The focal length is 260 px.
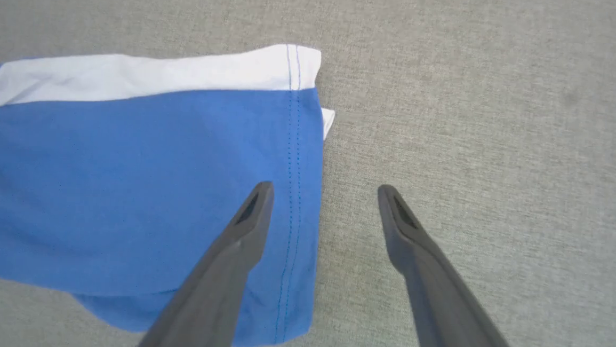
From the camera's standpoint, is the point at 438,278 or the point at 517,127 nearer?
the point at 438,278

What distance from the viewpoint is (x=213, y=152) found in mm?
147

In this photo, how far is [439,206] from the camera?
0.456 feet

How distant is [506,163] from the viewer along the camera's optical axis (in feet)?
0.451

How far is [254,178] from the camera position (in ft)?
0.465

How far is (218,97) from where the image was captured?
0.150 metres

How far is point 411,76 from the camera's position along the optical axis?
0.149m

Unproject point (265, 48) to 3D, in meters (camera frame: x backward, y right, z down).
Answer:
(-0.149, -0.024, -0.071)

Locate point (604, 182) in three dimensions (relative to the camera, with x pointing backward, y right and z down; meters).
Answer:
(-0.131, 0.159, 0.005)

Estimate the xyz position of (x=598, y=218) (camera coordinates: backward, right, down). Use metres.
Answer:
(-0.130, 0.153, 0.024)

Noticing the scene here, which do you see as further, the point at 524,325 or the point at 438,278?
the point at 524,325

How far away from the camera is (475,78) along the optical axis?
0.145m

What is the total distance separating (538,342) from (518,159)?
0.309 feet

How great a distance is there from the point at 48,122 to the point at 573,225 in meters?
0.304

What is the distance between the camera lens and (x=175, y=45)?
169 millimetres

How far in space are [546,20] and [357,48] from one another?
116 mm

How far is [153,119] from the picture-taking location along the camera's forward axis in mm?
153

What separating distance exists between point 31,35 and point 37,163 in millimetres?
110

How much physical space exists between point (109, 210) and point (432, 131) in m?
0.186

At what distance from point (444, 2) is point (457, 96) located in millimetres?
62

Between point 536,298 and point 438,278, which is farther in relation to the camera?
point 536,298
